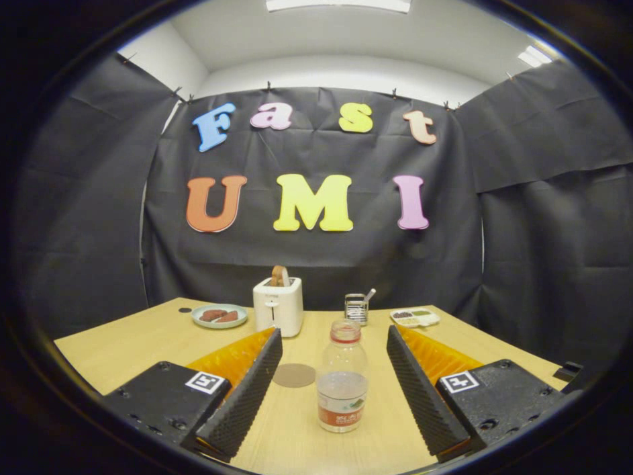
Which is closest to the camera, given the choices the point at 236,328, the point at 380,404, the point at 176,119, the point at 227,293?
the point at 380,404

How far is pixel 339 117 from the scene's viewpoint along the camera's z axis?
103.5 centimetres

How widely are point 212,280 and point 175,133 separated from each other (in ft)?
3.357

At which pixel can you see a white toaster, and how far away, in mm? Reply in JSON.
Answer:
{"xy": [278, 306], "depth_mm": 531}

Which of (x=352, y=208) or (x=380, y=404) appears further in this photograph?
(x=352, y=208)

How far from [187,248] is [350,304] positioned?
0.786 m

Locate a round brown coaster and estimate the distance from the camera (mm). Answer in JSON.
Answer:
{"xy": [294, 375], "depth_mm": 359}

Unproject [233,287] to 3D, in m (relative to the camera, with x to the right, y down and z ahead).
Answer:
(-0.369, 0.248, 0.896)

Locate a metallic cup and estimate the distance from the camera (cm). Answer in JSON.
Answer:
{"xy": [356, 308], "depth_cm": 64.8}

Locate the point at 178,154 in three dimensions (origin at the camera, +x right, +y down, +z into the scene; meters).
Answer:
(-0.784, -0.538, 0.977)

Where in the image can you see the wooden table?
[127, 347]

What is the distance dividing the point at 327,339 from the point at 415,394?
0.497 m

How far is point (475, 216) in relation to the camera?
0.951m

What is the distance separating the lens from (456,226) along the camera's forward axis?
3.145 ft

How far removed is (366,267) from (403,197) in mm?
415

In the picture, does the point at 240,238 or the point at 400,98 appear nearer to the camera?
the point at 240,238

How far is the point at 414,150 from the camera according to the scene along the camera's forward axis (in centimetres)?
101.5

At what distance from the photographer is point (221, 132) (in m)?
1.016

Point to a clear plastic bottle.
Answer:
[342,377]

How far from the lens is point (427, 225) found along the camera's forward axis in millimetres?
958

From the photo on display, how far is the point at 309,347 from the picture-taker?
47.7cm

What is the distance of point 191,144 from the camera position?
100.5 cm

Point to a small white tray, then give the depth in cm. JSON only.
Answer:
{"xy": [414, 318], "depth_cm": 62.8}
